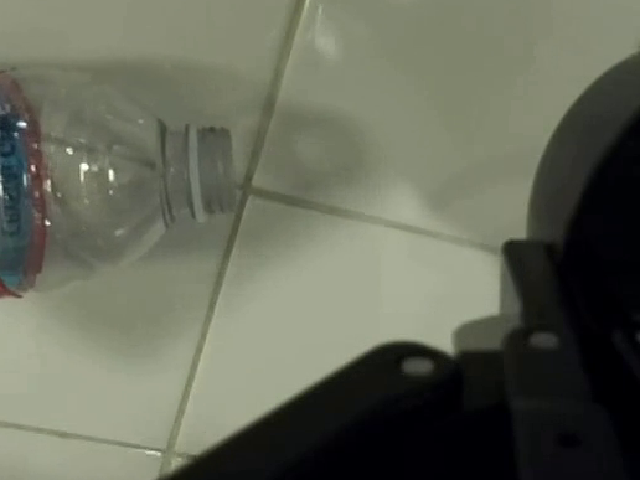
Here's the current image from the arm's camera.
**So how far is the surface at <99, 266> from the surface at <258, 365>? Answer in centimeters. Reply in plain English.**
The estimated distance from the surface at <258, 365> to the surface at <99, 266> is 9.3 centimeters.

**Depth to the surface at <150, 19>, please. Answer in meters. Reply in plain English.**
The surface at <150, 19> lies at roughly 0.281 meters from the camera.

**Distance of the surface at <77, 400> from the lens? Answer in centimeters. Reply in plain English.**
The surface at <77, 400> is at a depth of 33.6 centimeters.

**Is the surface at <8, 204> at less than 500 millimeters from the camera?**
yes

